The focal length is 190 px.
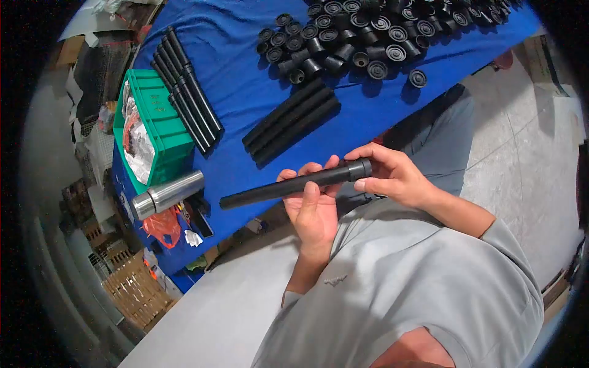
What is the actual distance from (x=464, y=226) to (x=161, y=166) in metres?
0.710

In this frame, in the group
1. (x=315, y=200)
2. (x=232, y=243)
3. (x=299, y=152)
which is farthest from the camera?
(x=232, y=243)

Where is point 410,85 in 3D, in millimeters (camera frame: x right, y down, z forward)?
(194, -186, 270)

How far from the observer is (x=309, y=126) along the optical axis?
360 mm

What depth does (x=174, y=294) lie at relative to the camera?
1.139 m

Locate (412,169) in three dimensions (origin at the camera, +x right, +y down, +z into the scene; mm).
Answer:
(151, -24, 233)

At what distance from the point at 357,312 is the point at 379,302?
0.097 ft

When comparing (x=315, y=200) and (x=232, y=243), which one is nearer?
(x=315, y=200)

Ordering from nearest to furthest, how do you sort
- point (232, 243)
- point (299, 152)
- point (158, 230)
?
point (299, 152), point (158, 230), point (232, 243)

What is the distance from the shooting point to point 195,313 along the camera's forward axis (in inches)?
24.46

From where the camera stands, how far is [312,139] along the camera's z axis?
0.371m

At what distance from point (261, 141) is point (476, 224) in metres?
0.482

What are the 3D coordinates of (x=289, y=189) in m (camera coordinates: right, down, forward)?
(-0.024, 0.004, 0.293)

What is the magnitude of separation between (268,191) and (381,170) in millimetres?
184

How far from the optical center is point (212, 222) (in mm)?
571

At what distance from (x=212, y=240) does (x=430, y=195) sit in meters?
0.682

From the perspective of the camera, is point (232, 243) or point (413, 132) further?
point (232, 243)

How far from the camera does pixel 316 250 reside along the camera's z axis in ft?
0.992

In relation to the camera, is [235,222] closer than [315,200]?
No

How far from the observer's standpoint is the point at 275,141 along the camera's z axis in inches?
15.35

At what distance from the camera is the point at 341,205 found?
1.575 ft

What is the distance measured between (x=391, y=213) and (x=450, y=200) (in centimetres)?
12.0

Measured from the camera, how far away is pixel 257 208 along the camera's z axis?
562 millimetres
